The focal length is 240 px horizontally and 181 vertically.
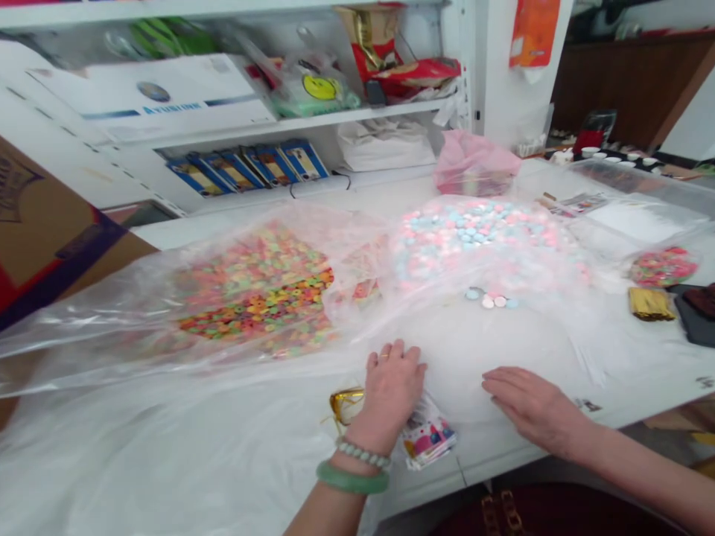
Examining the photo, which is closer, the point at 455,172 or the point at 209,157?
the point at 455,172

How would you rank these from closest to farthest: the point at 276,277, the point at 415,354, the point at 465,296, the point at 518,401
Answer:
the point at 518,401
the point at 415,354
the point at 465,296
the point at 276,277

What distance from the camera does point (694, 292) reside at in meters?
0.260

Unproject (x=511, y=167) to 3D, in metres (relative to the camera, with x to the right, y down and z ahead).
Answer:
(0.448, -0.412, 0.618)

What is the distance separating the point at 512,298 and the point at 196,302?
600 mm

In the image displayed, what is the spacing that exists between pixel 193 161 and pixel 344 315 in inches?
45.09

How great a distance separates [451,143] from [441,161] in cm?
7.8

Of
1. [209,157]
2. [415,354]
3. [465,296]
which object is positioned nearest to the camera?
[415,354]

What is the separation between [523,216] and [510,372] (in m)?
0.464

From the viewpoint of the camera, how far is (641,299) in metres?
0.294

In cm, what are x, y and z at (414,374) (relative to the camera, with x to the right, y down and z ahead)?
(7.7, 19.6, 32.5)

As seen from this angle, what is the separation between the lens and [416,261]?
1.729ft

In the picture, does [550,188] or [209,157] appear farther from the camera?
[209,157]

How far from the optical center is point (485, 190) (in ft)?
2.352

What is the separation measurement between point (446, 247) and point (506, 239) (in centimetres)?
13.9

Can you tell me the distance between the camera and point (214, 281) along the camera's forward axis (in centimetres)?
59.9

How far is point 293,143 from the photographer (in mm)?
1213

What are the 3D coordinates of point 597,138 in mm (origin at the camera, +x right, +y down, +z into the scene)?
(1134, -872, 852)

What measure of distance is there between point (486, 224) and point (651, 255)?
0.348m

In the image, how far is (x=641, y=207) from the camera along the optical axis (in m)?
0.416

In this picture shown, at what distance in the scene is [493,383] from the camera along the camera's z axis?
0.258 meters

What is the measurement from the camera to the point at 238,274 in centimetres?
59.4
